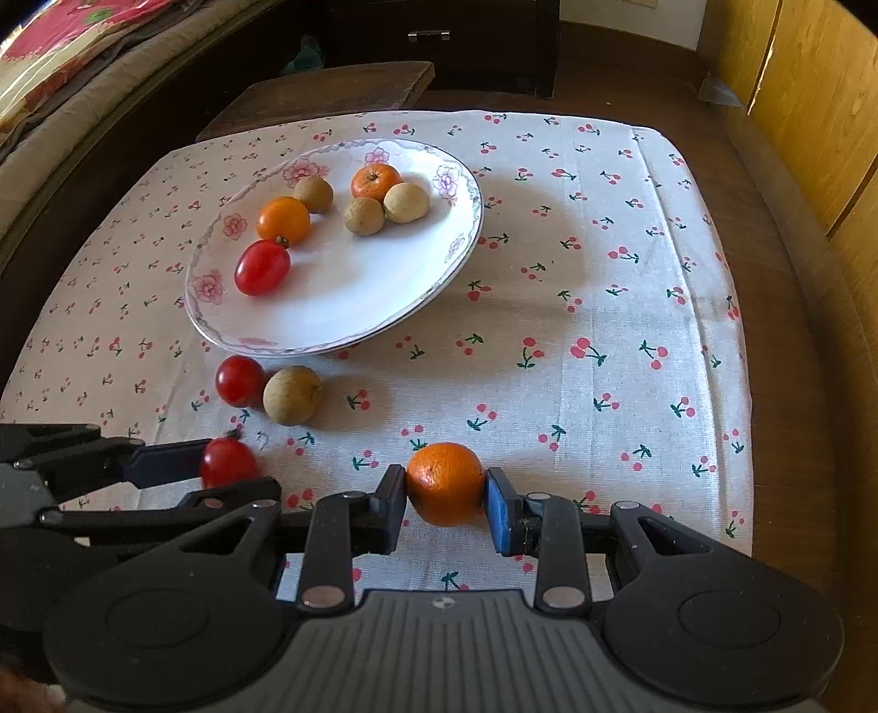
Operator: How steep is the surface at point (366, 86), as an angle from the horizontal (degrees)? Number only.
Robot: 1
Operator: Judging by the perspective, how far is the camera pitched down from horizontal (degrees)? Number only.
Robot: 60
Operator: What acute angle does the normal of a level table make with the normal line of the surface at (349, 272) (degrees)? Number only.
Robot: 1
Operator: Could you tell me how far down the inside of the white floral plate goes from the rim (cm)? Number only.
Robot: 3.1
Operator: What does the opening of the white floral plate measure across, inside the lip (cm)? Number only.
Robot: 16.8
